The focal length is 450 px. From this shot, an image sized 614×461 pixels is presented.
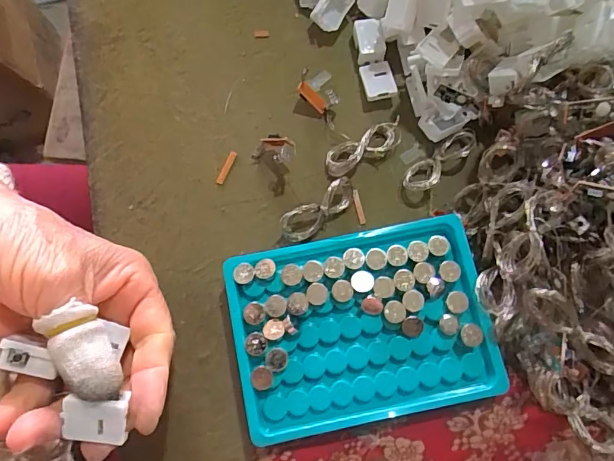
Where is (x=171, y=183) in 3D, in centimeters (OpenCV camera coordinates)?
(-8.3, -2.9, 27.2)

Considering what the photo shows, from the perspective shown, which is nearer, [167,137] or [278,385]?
[278,385]

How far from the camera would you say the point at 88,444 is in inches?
7.45

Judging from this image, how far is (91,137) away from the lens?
0.913ft

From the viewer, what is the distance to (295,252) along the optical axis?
0.240m

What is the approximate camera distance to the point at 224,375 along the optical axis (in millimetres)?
250

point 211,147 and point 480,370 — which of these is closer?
point 480,370

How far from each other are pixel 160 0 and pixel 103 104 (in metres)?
0.082

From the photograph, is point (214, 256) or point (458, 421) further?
point (214, 256)

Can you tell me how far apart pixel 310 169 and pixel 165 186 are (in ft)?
0.292

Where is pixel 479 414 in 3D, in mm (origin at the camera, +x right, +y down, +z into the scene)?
(90, 96, 233)

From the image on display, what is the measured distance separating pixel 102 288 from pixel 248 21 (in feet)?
0.641

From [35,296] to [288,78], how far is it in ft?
0.619

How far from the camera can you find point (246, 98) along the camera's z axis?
0.285 metres

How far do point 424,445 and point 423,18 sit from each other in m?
0.239

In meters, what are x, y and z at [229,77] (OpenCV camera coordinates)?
(-0.050, -0.099, 0.288)

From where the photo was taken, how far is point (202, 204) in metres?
0.271

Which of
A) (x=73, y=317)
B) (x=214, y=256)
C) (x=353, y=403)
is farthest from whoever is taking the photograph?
(x=214, y=256)

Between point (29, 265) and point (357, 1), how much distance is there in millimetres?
241

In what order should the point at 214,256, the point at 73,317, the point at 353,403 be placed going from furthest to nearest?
the point at 214,256 → the point at 353,403 → the point at 73,317

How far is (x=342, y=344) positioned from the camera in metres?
0.233

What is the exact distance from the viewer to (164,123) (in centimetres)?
28.1

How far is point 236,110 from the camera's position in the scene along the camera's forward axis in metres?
0.283
